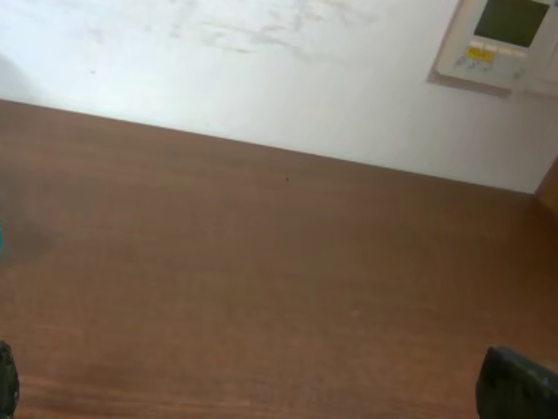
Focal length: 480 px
1. For this image, determine the depth of the point at x=236, y=95. Give it in centimetres.
roughly 60.8 centimetres
2. Camera distance of the point at x=49, y=279 in centimetres?
roughly 33.4 centimetres
3. Not the pixel distance, the real one: how far is the point at x=34, y=216 from the point at x=49, y=279 in centimetres?
roughly 7.9 centimetres
4. Is the point at x=96, y=54 farther from the camera than the point at x=332, y=162?
no
5. Which is farther out, the point at x=34, y=216 or the point at x=210, y=43?
the point at x=210, y=43
6. Camera distance of the point at x=181, y=110 in centimetres?
roughly 60.7 centimetres
7. How much distance lies between the point at x=210, y=43 and the point at x=181, y=110, point to point in centimetres?
roughly 9.3 centimetres
